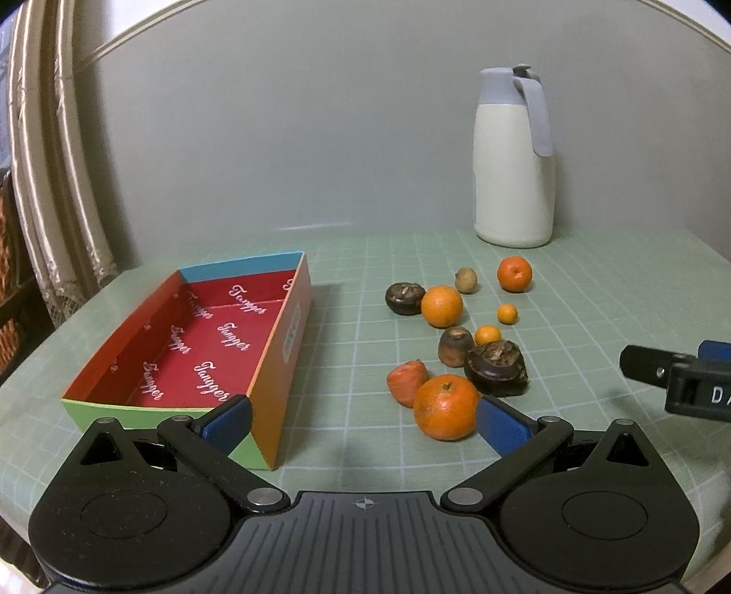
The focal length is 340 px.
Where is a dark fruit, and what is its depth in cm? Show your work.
Location: (405, 298)
Edge pixels: (405, 282), (405, 315)
Apparent size = 315 - 282 = 33 px
Real size ≈ 3.2 cm
Depth = focal length · real size / apparent size = 340 · 3.2 / 33 = 33.0 cm
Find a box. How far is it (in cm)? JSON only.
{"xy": [219, 332], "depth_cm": 33.2}
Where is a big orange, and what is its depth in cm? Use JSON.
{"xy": [445, 403], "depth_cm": 18.3}
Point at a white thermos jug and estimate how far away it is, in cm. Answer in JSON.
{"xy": [514, 167], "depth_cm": 38.4}
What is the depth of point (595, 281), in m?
0.34
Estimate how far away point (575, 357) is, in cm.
24.1
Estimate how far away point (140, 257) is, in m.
0.64
